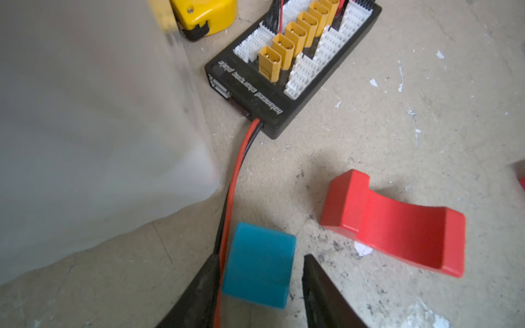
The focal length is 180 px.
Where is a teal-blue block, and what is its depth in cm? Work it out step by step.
Location: (257, 274)
Endpoints: (228, 257), (290, 273)
Apparent span = √((290 − 228)² + (273 − 257)²) = 64 px
Actual span ≈ 2.9 cm
Depth = focal length × actual span ÷ apparent span = 180 × 2.9 ÷ 64 = 8.2 cm
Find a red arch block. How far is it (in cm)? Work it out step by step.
Location: (418, 234)
Endpoints: (386, 253), (406, 203)
Apparent span = √((406 − 386)² + (253 − 203)²) = 54 px
Actual span ≈ 3.0 cm
Depth = focal length × actual span ÷ apparent span = 180 × 3.0 ÷ 54 = 10.0 cm
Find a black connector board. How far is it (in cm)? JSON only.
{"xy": [236, 79], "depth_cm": 12.5}
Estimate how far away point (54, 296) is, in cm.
10.2
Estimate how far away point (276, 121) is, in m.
0.119
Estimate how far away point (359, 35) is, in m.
0.144
